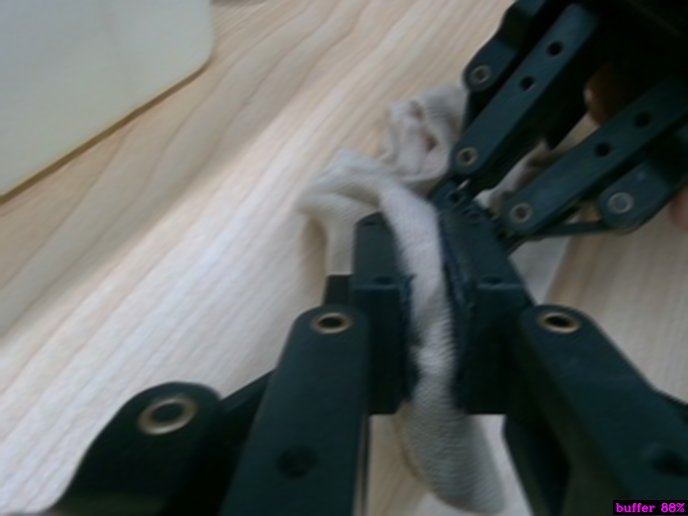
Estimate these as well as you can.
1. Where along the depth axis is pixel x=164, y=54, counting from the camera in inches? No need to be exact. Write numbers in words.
seven inches
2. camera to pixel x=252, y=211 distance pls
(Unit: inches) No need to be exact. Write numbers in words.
seven inches
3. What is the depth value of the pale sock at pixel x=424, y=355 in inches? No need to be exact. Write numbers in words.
four inches
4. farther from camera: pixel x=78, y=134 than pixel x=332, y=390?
yes
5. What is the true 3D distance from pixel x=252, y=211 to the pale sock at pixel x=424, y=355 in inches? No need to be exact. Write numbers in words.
four inches
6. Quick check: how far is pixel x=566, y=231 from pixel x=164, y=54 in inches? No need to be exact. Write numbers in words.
six inches
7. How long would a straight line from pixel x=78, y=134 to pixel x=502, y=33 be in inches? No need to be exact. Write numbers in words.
six inches
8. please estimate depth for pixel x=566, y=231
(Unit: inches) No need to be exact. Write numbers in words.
four inches
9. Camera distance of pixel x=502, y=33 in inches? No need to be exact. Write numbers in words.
five inches
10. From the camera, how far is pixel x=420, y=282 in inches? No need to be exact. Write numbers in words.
four inches
